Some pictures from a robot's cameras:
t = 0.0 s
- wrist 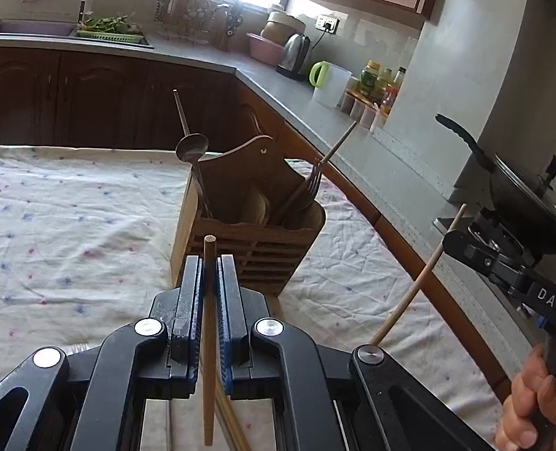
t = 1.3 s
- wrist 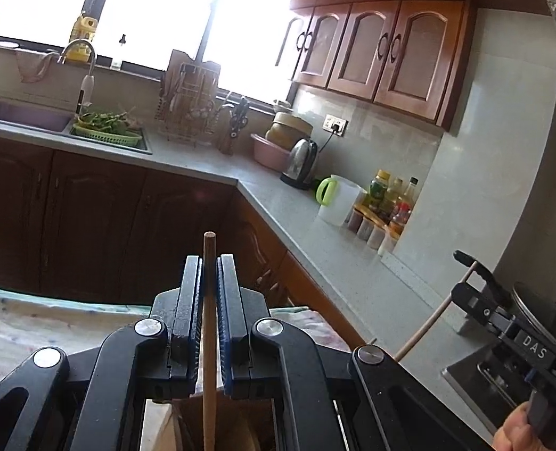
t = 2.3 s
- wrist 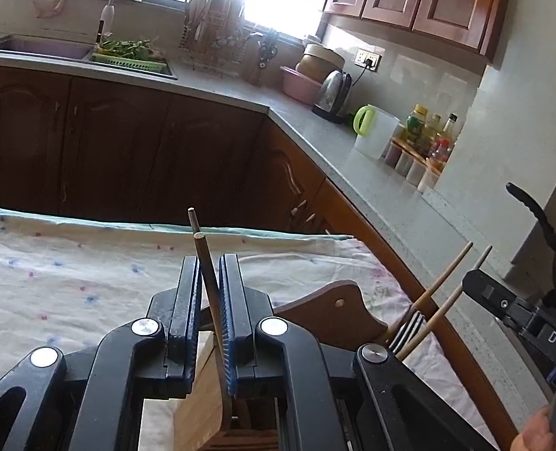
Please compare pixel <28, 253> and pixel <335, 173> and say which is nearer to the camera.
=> Pixel <28, 253>
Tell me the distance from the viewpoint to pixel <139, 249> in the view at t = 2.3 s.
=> 39.6 cm
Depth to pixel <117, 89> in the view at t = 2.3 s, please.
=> 92.0 cm
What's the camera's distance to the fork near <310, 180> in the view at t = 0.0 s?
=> 39.5 cm
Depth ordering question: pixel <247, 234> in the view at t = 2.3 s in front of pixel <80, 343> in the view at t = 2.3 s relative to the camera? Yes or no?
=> No
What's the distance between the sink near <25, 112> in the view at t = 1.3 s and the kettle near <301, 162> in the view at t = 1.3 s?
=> 131.3 cm
